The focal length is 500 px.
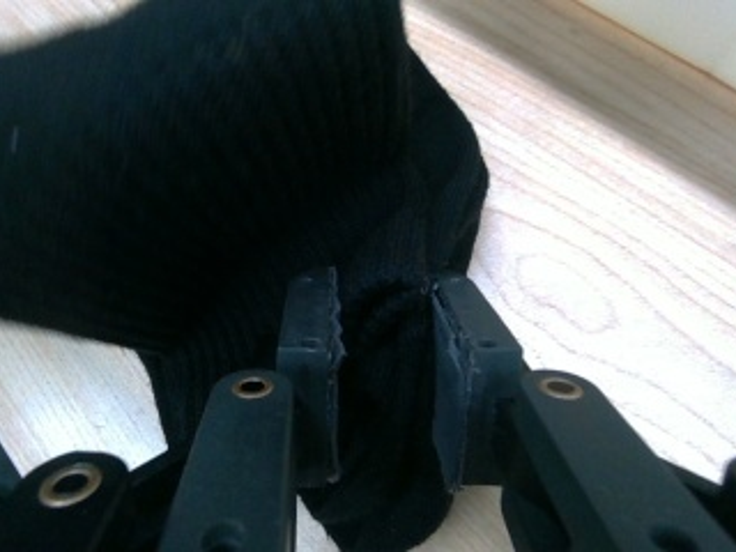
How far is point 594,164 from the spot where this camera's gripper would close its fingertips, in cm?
6.7

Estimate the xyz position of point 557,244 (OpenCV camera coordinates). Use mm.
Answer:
(45, -7, 123)

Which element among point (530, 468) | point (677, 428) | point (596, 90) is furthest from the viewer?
point (596, 90)

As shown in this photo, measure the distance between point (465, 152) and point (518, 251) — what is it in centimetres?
3.2

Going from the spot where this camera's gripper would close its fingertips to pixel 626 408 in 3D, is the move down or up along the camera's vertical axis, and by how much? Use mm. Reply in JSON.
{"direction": "down", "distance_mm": 20}

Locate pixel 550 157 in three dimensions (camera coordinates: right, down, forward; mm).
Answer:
(46, -30, 129)

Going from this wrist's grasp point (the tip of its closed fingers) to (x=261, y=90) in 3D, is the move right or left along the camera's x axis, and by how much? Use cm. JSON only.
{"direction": "left", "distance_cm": 1.7}

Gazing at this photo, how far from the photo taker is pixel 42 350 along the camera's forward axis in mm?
136

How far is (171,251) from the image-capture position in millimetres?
83

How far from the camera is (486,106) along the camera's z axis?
135mm

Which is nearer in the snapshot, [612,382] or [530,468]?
[530,468]

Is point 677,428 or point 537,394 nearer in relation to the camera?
point 537,394

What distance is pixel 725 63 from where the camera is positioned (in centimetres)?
11.7

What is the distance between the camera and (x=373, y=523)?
91 mm

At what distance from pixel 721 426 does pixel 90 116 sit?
13.1 centimetres

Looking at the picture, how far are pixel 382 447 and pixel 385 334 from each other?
0.020 metres

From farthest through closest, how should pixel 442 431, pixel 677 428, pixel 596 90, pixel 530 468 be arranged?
pixel 596 90 → pixel 677 428 → pixel 442 431 → pixel 530 468

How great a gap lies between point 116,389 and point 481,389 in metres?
0.102

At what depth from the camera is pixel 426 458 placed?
0.301ft

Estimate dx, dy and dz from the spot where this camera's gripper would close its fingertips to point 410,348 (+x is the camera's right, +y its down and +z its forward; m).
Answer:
(0.006, 0.004, -0.024)

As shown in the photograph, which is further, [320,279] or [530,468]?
[320,279]

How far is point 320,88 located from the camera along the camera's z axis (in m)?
0.078

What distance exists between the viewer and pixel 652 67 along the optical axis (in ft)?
0.428

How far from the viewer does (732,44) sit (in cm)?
11.3

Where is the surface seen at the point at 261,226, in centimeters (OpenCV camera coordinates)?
(-2.0, -0.9, 9.0)

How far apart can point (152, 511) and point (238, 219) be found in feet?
0.156

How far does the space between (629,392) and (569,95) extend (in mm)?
75
